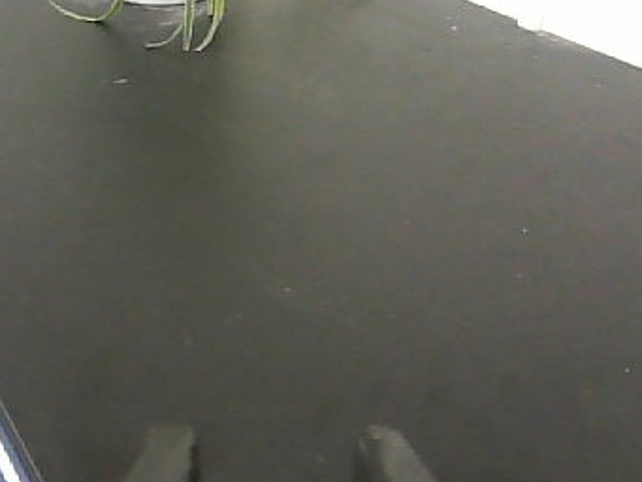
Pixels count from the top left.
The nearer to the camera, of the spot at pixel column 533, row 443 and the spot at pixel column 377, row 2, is the spot at pixel column 533, row 443.
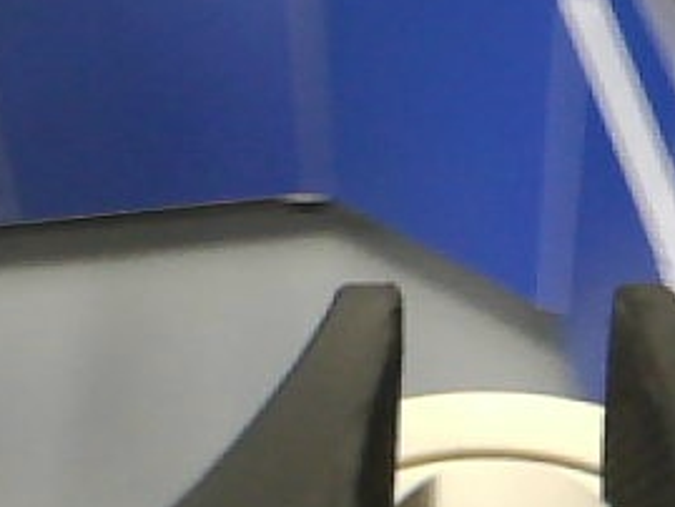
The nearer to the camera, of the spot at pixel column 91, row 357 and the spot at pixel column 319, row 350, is the spot at pixel column 319, row 350.
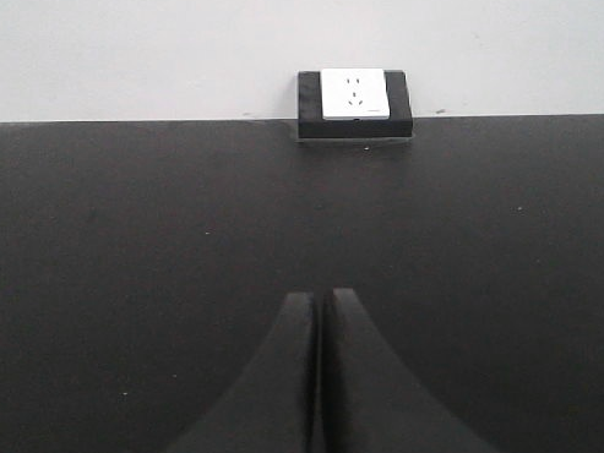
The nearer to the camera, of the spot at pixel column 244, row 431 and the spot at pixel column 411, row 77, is the spot at pixel column 244, row 431.
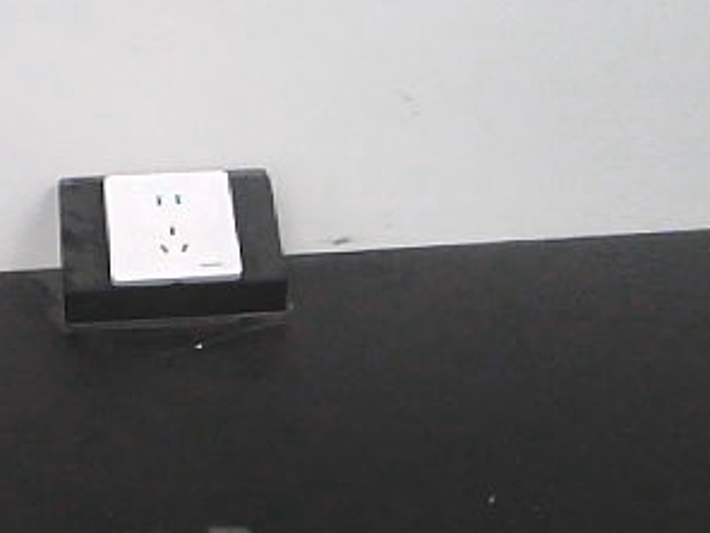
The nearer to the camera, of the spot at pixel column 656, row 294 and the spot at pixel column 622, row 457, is the spot at pixel column 622, row 457.
